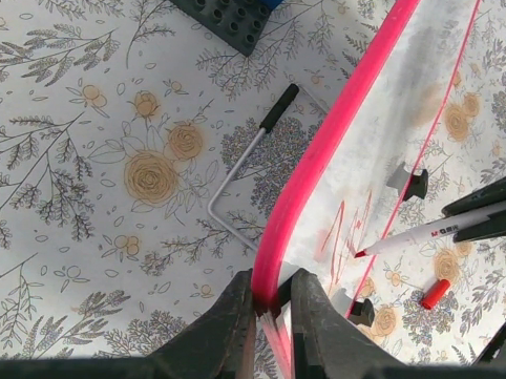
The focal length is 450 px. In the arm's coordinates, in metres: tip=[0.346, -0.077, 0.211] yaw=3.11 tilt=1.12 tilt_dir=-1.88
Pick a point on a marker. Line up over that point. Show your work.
Marker: pixel (444, 227)
Where the gripper would land: (139, 294)
Error right in the picture ≈ 0.126 m
Error up in the picture ≈ 0.035 m
Picture right, in the arm's axes = (cos(yaw), sin(yaw)) = (cos(3.11), sin(3.11)) = (-1.000, 0.032)
Picture up, in the arm's axes = (-sin(yaw), cos(yaw)) = (-0.032, -1.000)
Move = error right * picture right + error up * picture up = 0.126 * (-1.000, 0.032) + 0.035 * (-0.032, -1.000) = (-0.127, -0.031) m
New position = tip + move = (0.346, -0.077) + (-0.127, -0.031) = (0.219, -0.108) m
Distance to move = sqrt((-0.127)^2 + (-0.031)^2) = 0.131 m
Lined up before moving (within 0.02 m)? 0.131 >= 0.02, so no
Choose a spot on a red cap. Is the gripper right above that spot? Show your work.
Red cap: pixel (435, 294)
Where the gripper would land: (139, 294)
Error right in the picture ≈ 0.298 m
Error up in the picture ≈ 0.004 m
Picture right, in the arm's axes = (cos(yaw), sin(yaw)) = (cos(3.11), sin(3.11)) = (-1.000, 0.032)
Picture up, in the arm's axes = (-sin(yaw), cos(yaw)) = (-0.032, -1.000)
Move = error right * picture right + error up * picture up = 0.298 * (-1.000, 0.032) + 0.004 * (-0.032, -1.000) = (-0.298, 0.006) m
New position = tip + move = (0.346, -0.077) + (-0.298, 0.006) = (0.048, -0.071) m
Distance to move = sqrt((-0.298)^2 + 0.006^2) = 0.298 m
Lined up (within 0.02 m)? 0.298 >= 0.02, so no
